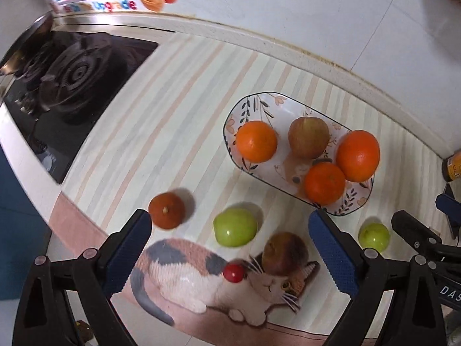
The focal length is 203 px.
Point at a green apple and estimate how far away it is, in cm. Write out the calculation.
Position in the image: (235, 227)
Edges: (213, 227), (258, 227)
Size in pixels = 258 − 213 = 45 px
Physical size ≈ 5.9 cm
Distance = focal length × physical size / size in pixels = 203 × 5.9 / 45 = 26.6 cm
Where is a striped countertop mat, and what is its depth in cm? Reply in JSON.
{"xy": [168, 113], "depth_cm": 36.2}
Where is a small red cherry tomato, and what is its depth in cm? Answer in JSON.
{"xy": [233, 273], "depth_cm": 24.6}
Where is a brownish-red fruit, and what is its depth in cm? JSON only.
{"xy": [285, 254], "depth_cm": 22.3}
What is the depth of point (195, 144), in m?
0.341
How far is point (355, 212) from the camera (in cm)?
29.5
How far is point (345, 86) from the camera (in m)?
0.374
